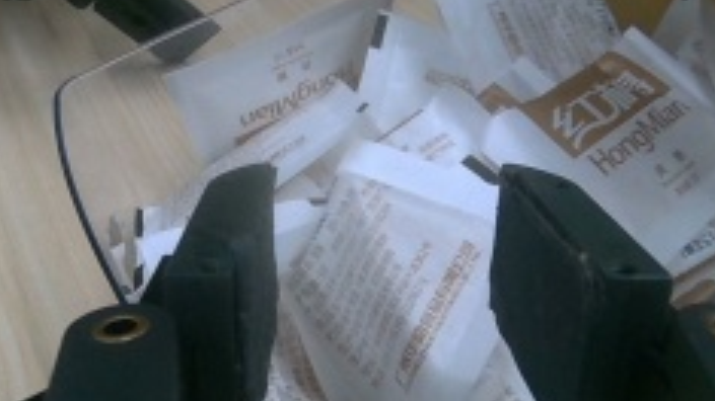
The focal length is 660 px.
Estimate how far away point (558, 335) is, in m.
0.08
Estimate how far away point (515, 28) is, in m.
0.18
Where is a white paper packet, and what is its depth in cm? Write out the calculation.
Location: (238, 89)
Edges: (182, 120), (368, 37)
Apparent span = sqrt((368 - 182)**2 + (120 - 37)**2) = 204 px
Actual span ~ 5.7 cm
Distance = focal length * actual span / apparent span = 660 * 5.7 / 204 = 18.4 cm
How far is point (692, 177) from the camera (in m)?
0.16
